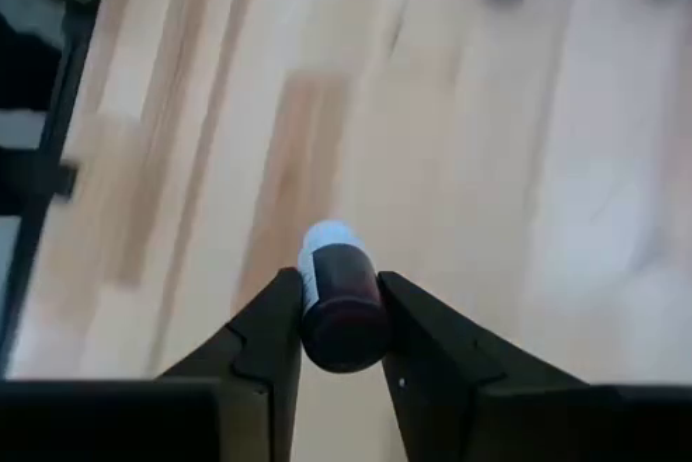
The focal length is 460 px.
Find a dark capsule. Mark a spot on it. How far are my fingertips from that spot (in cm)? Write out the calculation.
Where the fingertips would meet: at (342, 290), depth ~ 10.9 cm
Dark capsule: at (340, 305), depth ~ 8.3 cm
Forward = object depth - fingertip depth = 8.3 - 10.9 = -2.6 cm
Right of the fingertips ~ -0.3 cm
Down from the fingertips ~ -0.2 cm
Total distance = sqrt(forward**2 + right**2 + down**2) = sqrt((-2.6)**2 + (-0.3)**2 + (-0.2)**2) = 2.6 cm
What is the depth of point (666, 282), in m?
0.187
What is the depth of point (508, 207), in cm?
20.9
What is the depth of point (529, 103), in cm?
21.2
